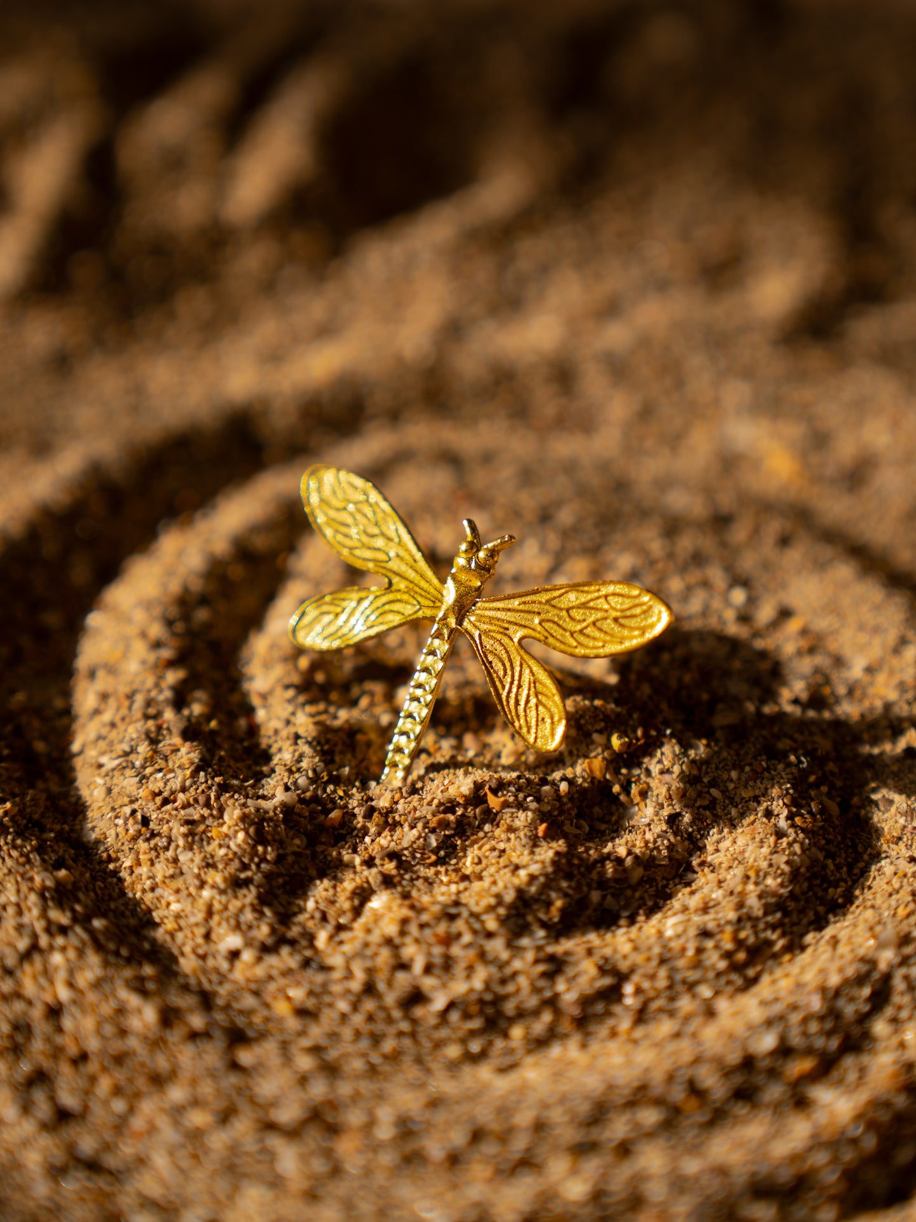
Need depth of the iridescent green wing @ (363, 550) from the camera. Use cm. The depth is 10.9 centimetres.
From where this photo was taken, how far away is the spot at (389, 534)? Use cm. The depth is 10.9 centimetres.
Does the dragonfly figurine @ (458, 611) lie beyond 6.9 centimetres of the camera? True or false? true
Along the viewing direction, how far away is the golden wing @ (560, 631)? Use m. About 0.103 metres from the camera.
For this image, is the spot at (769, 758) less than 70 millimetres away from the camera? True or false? false
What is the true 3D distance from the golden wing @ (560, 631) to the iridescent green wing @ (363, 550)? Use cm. The distance is about 2.2 centimetres.
